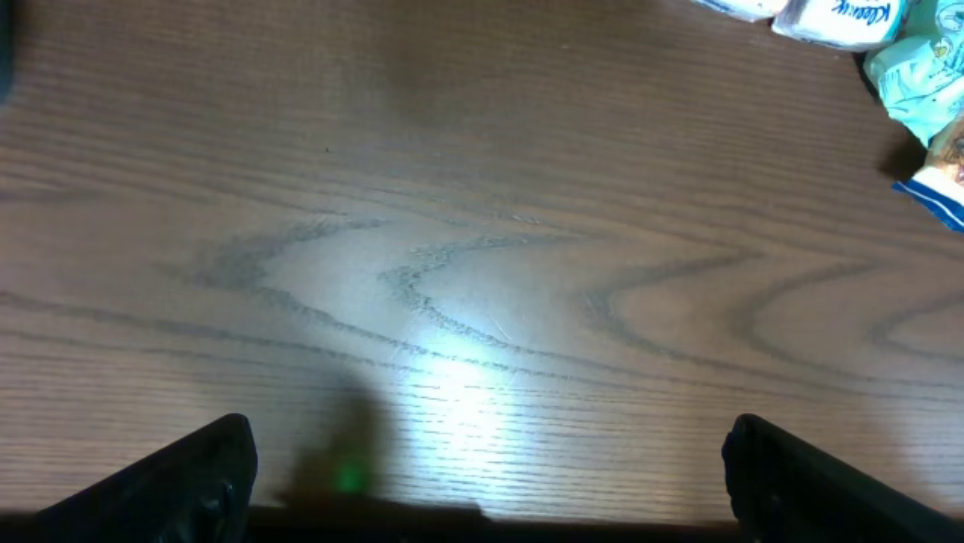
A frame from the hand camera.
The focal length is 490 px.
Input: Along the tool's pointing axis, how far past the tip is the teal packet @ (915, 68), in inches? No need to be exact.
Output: 8 inches
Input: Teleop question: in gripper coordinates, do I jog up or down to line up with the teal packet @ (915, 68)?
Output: Up
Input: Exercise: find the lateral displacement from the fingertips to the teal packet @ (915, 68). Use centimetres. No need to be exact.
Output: Right by 22 centimetres
